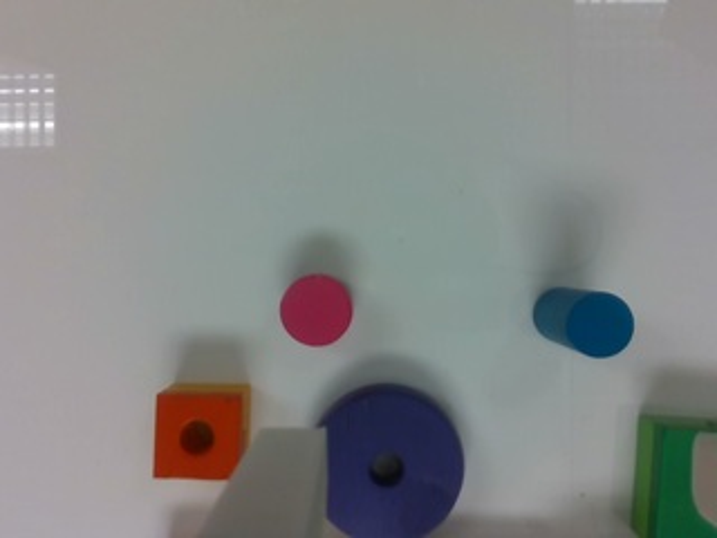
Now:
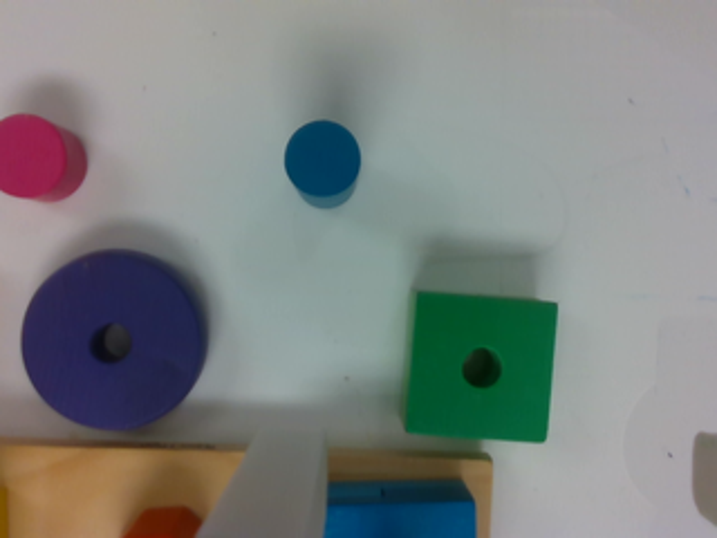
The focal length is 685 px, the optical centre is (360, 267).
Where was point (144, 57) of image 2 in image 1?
[401, 214]
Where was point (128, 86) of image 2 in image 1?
[388, 240]
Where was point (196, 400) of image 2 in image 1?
[448, 513]
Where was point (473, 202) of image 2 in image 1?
[695, 335]
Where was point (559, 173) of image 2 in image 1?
out of view
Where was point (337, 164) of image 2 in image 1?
[612, 330]
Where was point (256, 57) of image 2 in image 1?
[498, 211]
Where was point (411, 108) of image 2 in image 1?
[636, 252]
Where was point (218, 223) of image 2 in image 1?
[465, 356]
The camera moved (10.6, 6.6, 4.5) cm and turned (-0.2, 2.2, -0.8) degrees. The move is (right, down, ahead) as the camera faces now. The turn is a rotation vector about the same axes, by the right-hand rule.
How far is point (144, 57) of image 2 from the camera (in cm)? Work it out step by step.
Match in image 1: (401, 214)
Lens distortion: small
Corrected for the turn = (401, 214) rotated by (0.2, -2.2, 0.8) degrees = (375, 212)
Disparity in x = 375 - 144 = 231 px
Pixels from centre = 375 - 360 = 15 px
Depth = (focal length × move right - pixels from centre × move ahead) / disparity = (685 × 10.6 - 15 × 4.5) / 231 = (7261 - 67.5) / 231 = 7193.5 / 231 = 31.1 cm
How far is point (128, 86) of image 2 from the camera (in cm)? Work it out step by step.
Match in image 1: (388, 240)
Lens distortion: small
Corrected for the turn = (388, 240) rotated by (0.2, -2.2, 0.8) degrees = (362, 238)
Disparity in x = 362 - 128 = 234 px
Pixels from centre = 362 - 360 = 2 px
Depth = (focal length × move right - pixels from centre × move ahead) / disparity = (685 × 10.6 - 2 × 4.5) / 234 = (7261 - 9) / 234 = 7252 / 234 = 31.0 cm
